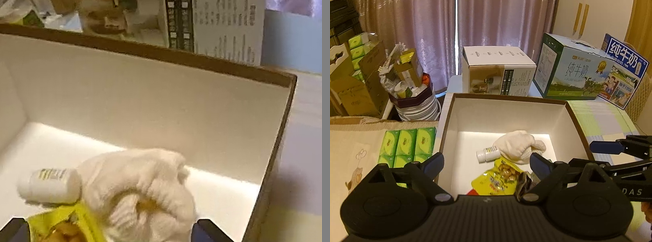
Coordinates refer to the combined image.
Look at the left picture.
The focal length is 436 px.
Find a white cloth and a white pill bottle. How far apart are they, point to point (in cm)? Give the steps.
White cloth: pixel (141, 196), depth ≈ 27.5 cm
White pill bottle: pixel (50, 185), depth ≈ 31.2 cm
Gap across the image ≈ 6.3 cm
Depth gap = 31.2 − 27.5 = 3.7 cm
Total distance = √(gap across the image² + depth gap²) = √(6.3² + 3.7²) = 7.3 cm
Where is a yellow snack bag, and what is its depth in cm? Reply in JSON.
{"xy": [63, 233], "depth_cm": 29.0}
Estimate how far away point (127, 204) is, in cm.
27.4
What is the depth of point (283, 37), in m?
0.434
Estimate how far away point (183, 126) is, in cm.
29.8
